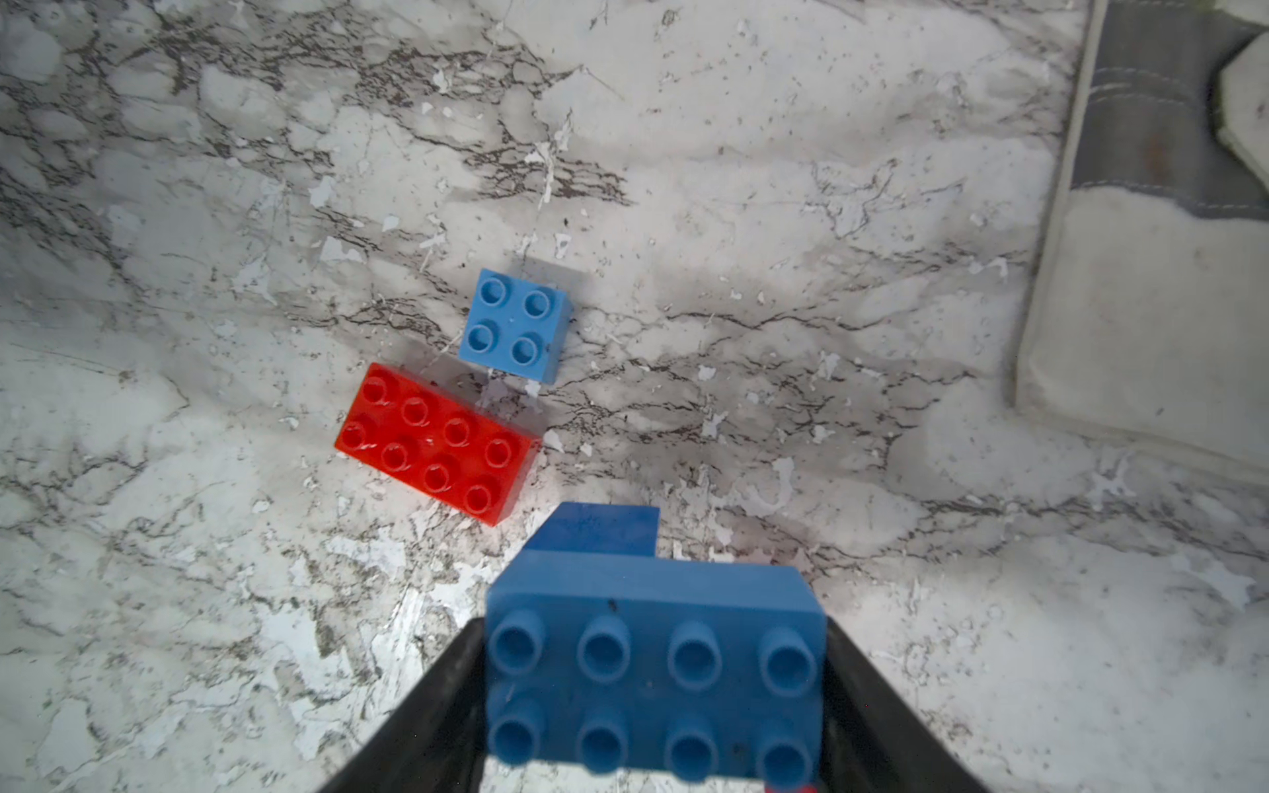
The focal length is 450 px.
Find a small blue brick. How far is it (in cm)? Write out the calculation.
Location: (517, 320)
Endpoints: (469, 313), (563, 338)
Apparent size = sqrt((563 - 469)**2 + (338 - 313)**2) = 97 px
Actual size ~ 3.5 cm
Depth = focal length * actual size / apparent size = 450 * 3.5 / 97 = 16.2 cm
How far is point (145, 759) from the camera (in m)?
0.171
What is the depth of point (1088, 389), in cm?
16.7
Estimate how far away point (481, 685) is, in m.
0.073
